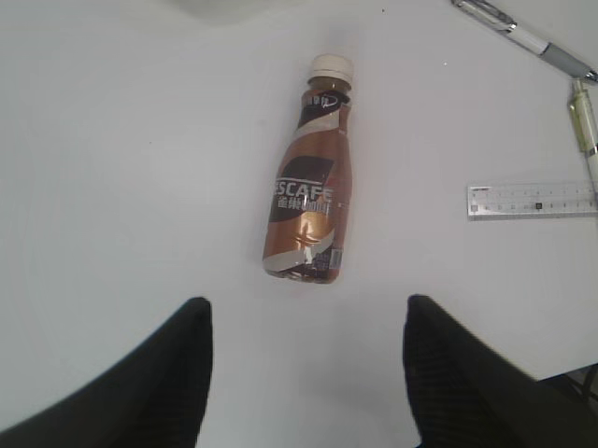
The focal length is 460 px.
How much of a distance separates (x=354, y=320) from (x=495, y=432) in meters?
0.30

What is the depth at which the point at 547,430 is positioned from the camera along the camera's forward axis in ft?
0.21

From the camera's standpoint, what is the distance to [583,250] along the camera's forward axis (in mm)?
375

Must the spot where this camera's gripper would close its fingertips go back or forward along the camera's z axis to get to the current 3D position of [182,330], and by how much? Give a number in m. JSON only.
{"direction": "back", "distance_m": 0.023}

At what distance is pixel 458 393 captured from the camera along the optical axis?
0.08m

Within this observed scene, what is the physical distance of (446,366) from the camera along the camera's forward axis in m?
0.09

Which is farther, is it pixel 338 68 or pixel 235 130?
pixel 235 130

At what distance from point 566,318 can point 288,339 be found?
22.5cm

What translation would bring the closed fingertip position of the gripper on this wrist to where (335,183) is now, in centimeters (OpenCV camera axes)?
(2.3, -4.9, 19.7)

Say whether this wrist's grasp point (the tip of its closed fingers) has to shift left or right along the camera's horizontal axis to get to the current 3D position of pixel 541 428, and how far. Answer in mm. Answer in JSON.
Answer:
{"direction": "right", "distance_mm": 32}

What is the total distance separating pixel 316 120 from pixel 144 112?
0.14m

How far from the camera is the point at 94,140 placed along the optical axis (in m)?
0.36

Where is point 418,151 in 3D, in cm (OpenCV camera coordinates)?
(9.6, -4.6, 37.3)

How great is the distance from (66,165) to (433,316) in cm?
34.1

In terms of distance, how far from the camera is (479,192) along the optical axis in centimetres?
37.3

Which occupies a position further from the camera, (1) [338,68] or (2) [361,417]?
(2) [361,417]

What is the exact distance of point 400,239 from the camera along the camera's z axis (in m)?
0.37

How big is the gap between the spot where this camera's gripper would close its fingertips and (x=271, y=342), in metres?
0.26

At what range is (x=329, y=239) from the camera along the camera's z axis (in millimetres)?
315

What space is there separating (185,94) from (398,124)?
0.566 ft

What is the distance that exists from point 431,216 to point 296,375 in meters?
0.17

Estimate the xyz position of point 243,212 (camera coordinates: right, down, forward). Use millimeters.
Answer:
(-45, 3, 367)

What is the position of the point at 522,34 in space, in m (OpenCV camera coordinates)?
(0.178, -0.139, 0.370)

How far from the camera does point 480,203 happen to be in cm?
37.3
